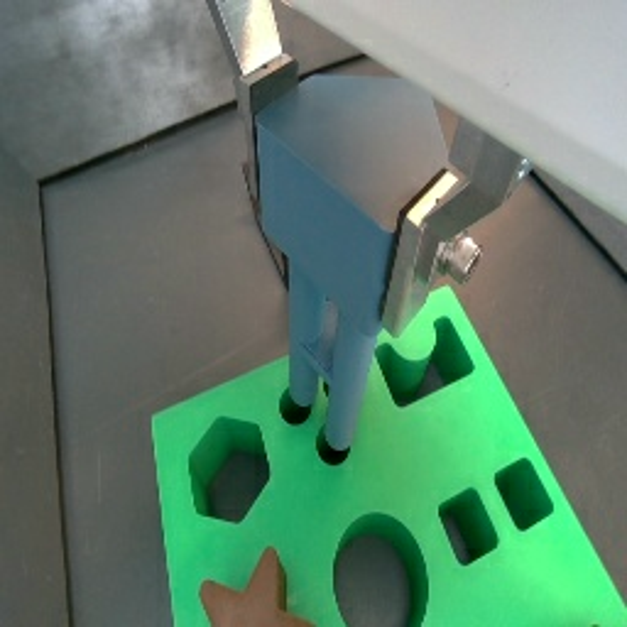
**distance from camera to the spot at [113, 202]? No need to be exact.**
~42 centimetres

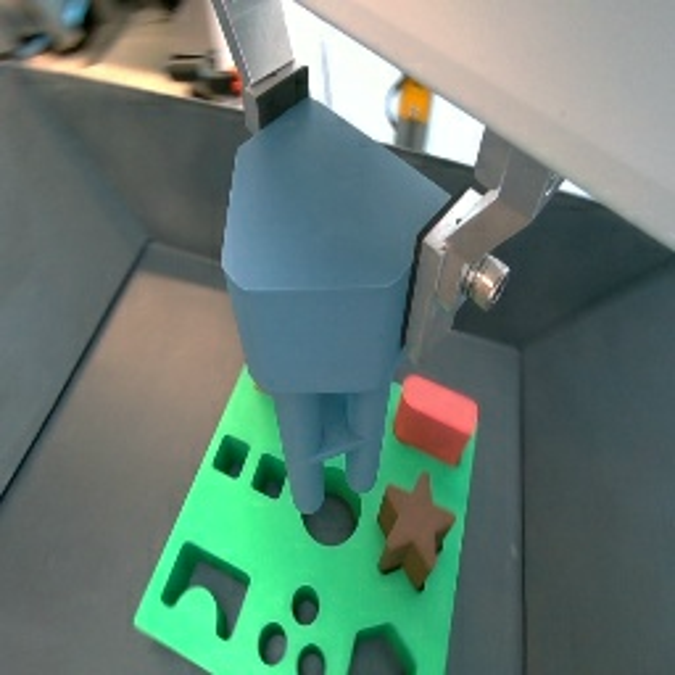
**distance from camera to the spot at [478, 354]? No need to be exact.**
~49 centimetres

